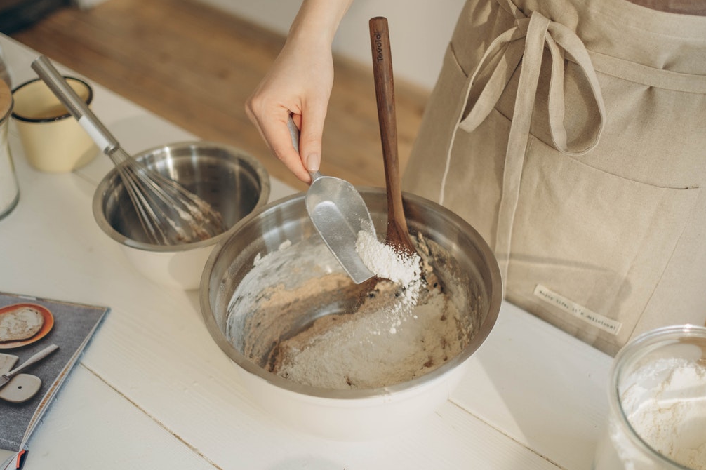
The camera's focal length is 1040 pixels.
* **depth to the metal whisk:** 103 centimetres
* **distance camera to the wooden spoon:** 91 centimetres
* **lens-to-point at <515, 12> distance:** 98 centimetres
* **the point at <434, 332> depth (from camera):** 97 centimetres
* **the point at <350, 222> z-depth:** 96 centimetres
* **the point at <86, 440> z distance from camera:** 90 centimetres
